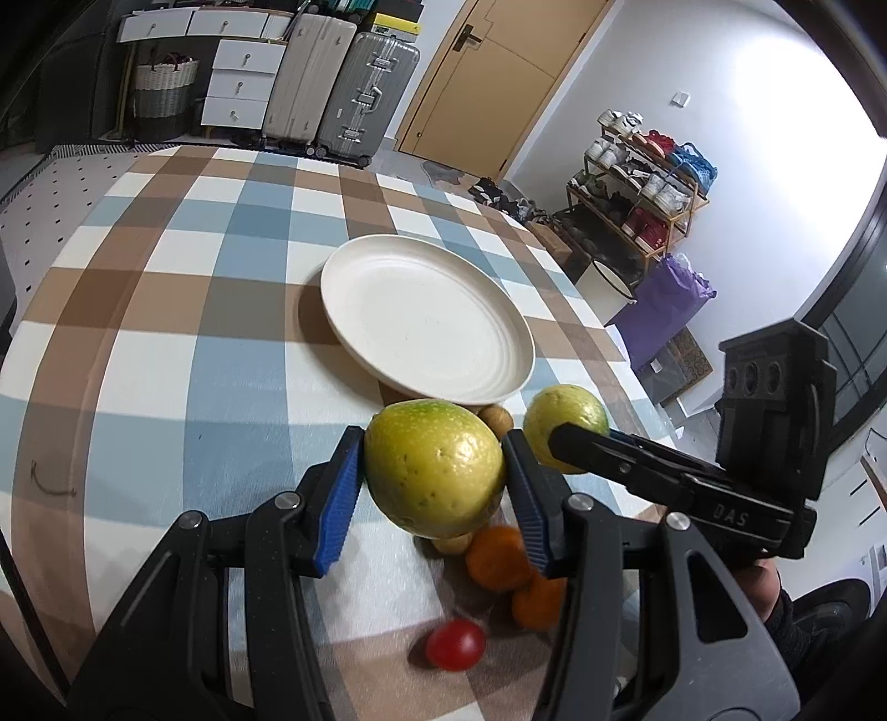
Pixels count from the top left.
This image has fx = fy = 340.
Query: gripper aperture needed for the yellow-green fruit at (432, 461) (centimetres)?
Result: 4.5 centimetres
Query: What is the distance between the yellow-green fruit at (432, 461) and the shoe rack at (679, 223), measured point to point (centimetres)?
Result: 171.4 centimetres
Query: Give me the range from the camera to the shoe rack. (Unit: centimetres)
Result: 121.3 centimetres
